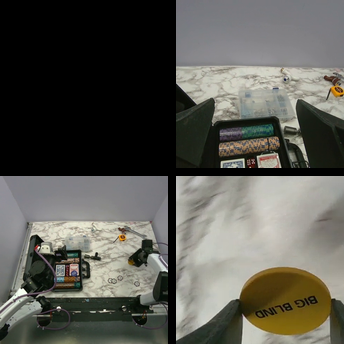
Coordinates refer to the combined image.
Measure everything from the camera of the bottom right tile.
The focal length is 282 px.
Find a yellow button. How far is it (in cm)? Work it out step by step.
Position in the image: (285, 300)
Opposite edges: (240, 301), (330, 301)
Size in pixels = 330 - 240 = 90 px
Real size ≈ 4.7 cm
Distance = focal length × real size / size in pixels = 282 × 4.7 / 90 = 14.7 cm
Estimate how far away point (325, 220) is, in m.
0.18
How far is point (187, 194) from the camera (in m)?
0.20
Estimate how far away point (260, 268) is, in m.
0.21
